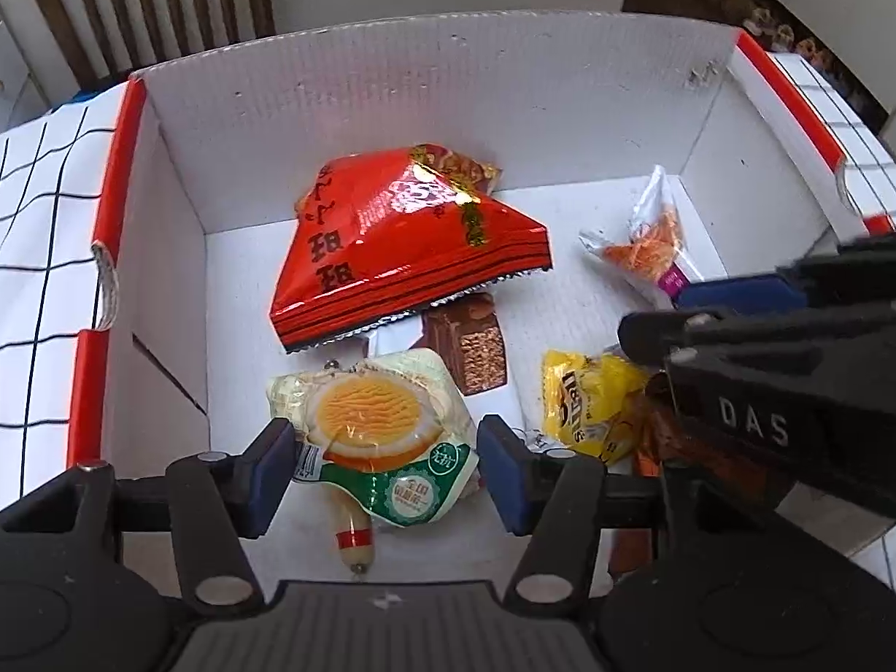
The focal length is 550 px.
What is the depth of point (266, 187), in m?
0.247
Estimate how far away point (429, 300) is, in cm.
19.8
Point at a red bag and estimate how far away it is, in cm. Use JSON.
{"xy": [398, 244], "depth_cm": 19.0}
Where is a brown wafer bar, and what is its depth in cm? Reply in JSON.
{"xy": [468, 342], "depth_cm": 20.2}
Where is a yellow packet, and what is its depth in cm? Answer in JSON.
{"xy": [584, 408], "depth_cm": 19.2}
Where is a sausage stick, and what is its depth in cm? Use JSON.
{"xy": [354, 535], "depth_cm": 18.1}
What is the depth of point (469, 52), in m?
0.202
